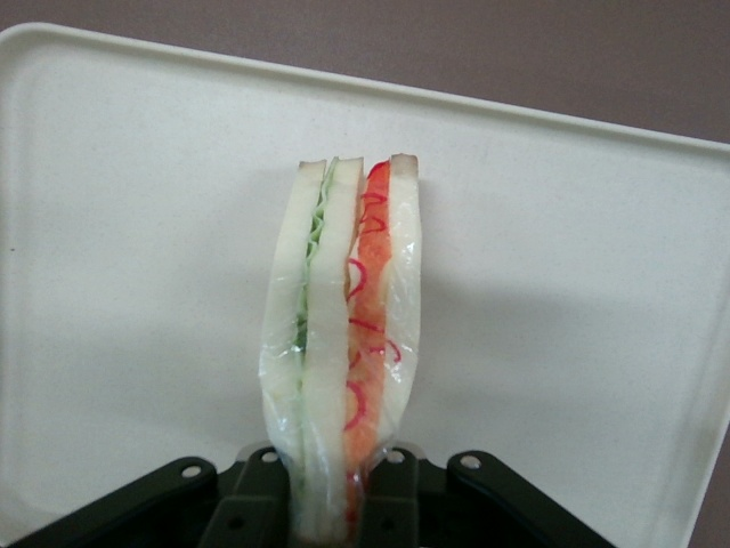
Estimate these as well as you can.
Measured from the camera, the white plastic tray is 226 millimetres away.
